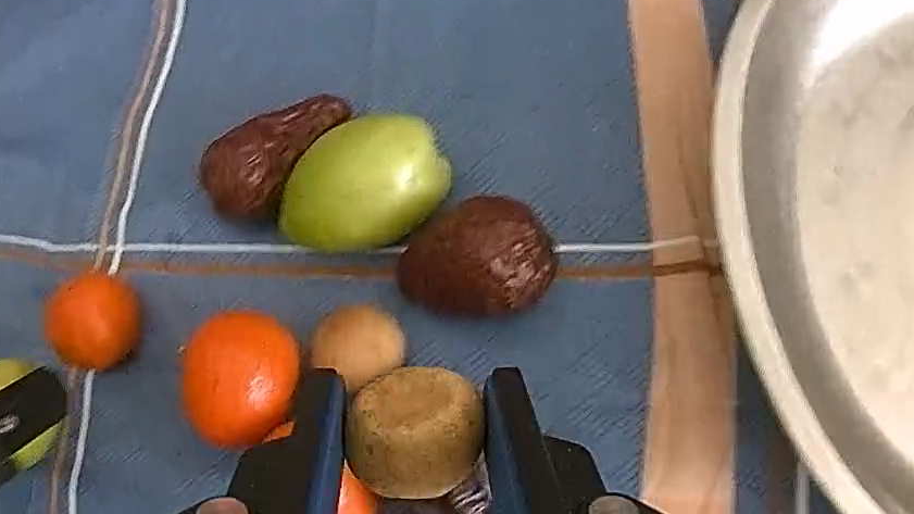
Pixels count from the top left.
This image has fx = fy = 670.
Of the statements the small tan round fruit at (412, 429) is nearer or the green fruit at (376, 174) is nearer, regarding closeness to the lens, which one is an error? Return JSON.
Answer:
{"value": "the green fruit is nearer"}
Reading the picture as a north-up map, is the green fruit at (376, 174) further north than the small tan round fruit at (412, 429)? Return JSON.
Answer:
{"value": "yes"}
